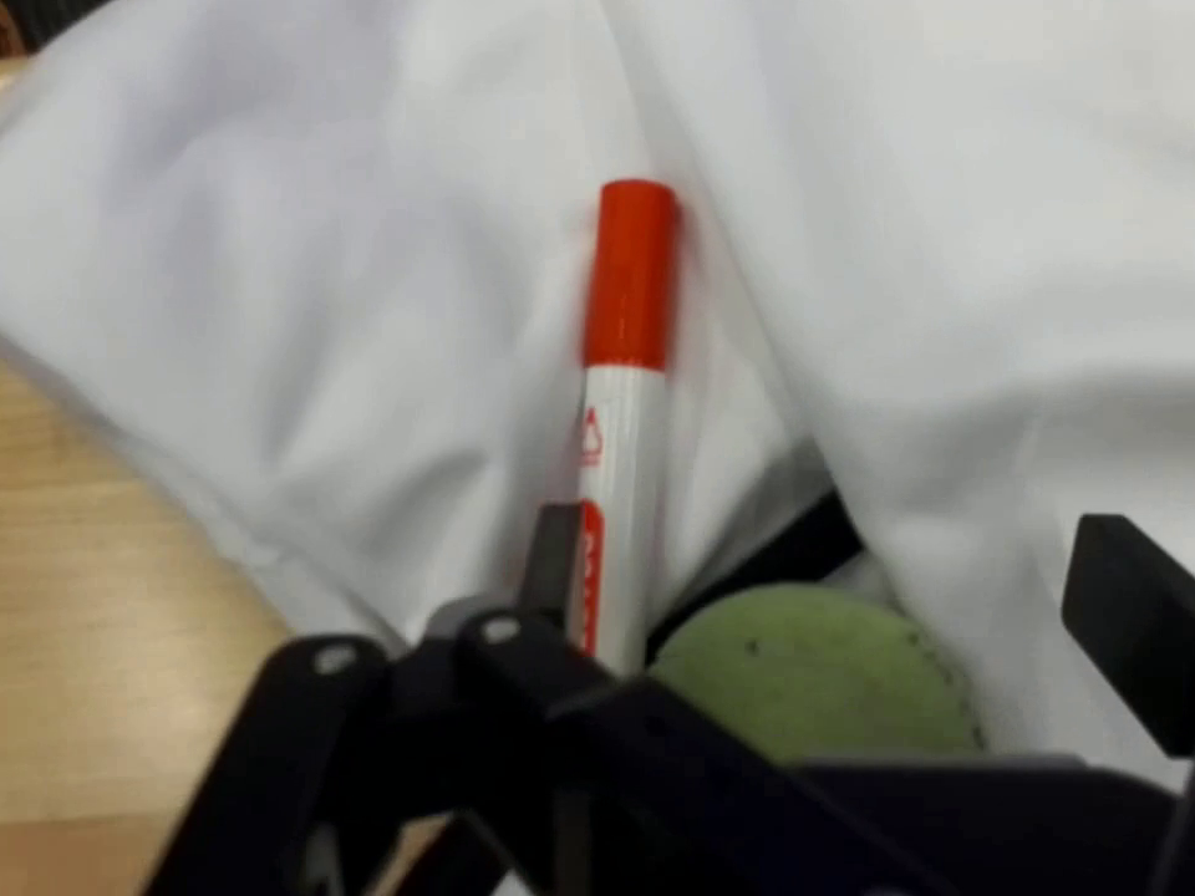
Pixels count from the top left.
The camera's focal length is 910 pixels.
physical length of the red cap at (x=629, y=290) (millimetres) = 37
